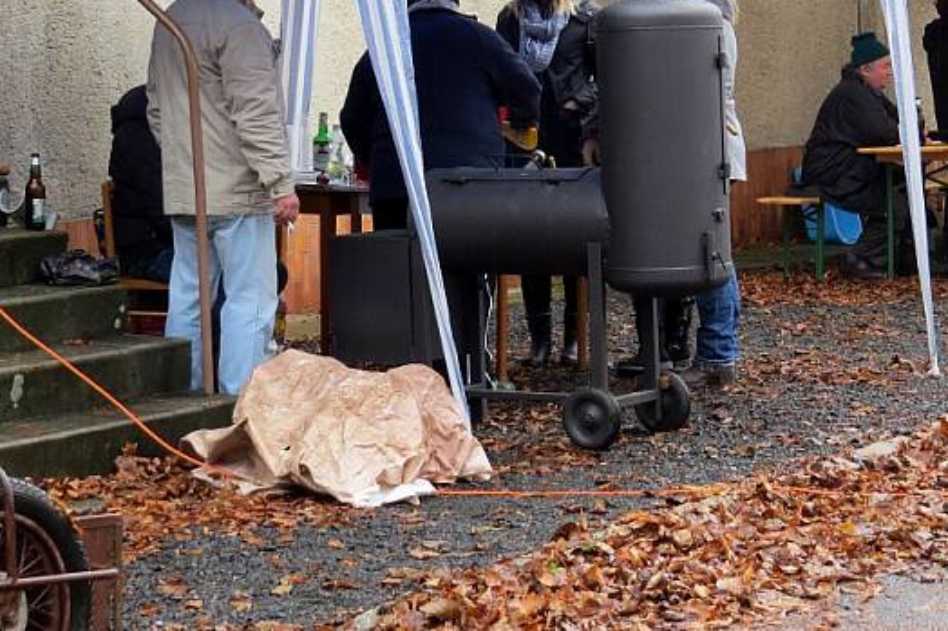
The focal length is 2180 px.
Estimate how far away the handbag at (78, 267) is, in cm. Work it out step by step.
Edge pixels: (39, 267), (116, 267)
True size ≈ 30.7 cm
Size in pixels = 116 - 39 = 77 px
Depth = focal length × true size / size in pixels = 2180 × 30.7 / 77 = 869.2 cm
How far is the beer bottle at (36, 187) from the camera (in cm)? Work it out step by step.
Edge pixels: (35, 152), (35, 230)
True size ≈ 32.9 cm
Size in pixels = 230 - 152 = 78 px
Depth = focal length × true size / size in pixels = 2180 × 32.9 / 78 = 919.5 cm
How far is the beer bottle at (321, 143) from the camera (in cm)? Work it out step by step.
Edge pixels: (321, 112), (321, 175)
True size ≈ 31.2 cm
Size in pixels = 175 - 112 = 63 px
Depth = focal length × true size / size in pixels = 2180 × 31.2 / 63 = 1079.6 cm
